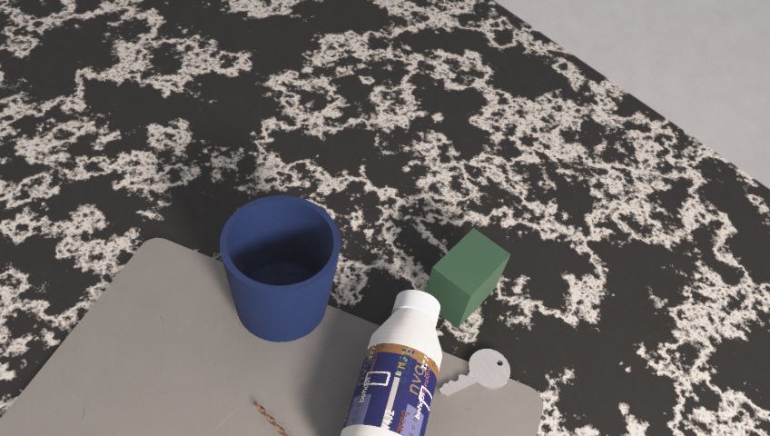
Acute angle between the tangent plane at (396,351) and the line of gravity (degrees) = 77
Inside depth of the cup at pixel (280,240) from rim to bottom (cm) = 6.3
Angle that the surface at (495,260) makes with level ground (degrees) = 1
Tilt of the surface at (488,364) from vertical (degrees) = 90
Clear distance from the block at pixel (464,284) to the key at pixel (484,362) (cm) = 2.2
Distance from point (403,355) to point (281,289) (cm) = 8.1
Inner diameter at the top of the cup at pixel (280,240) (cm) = 6.4
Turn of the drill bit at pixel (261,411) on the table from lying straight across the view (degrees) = 44
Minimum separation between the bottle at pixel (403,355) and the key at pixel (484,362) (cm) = 1.1
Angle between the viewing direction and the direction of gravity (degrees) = 39
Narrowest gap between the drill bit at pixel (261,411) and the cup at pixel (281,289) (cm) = 4.2
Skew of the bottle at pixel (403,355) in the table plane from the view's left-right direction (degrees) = 75
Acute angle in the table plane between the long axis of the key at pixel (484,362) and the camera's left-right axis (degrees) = 47
